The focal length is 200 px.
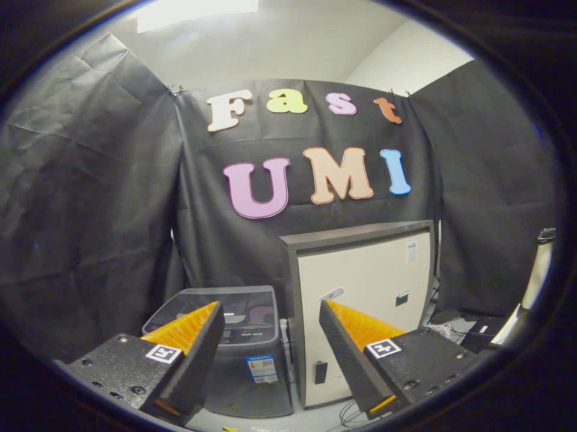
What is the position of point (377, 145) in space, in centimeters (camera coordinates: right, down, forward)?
(49.7, -45.1, 95.4)

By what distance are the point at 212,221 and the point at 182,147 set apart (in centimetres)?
47.2

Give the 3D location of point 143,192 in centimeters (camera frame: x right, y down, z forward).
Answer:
(-53.3, -10.6, 58.2)

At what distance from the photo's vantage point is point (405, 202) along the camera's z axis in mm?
942

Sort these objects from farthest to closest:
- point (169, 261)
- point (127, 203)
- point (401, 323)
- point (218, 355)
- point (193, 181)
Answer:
point (193, 181) > point (169, 261) > point (127, 203) > point (401, 323) > point (218, 355)

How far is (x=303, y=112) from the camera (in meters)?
0.928

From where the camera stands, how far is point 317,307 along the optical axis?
1.186 ft

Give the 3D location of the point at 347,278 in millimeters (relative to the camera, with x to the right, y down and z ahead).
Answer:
(121, 144, 370)

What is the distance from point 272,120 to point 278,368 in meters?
1.139

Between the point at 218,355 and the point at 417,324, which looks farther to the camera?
the point at 417,324

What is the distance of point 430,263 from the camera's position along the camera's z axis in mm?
400

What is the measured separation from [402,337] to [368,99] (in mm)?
1418

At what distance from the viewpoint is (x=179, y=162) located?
813mm

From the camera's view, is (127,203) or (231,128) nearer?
(127,203)

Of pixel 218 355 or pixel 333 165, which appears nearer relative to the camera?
pixel 218 355

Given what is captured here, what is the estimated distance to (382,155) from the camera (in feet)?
3.109

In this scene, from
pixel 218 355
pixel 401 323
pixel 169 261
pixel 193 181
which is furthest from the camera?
pixel 193 181

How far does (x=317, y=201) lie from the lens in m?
0.887

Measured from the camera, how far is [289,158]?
34.81 inches

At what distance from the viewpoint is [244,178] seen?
87.3 centimetres

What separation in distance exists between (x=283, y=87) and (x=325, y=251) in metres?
1.116

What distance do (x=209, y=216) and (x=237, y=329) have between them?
61.4cm

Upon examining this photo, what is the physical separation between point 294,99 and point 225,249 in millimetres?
998
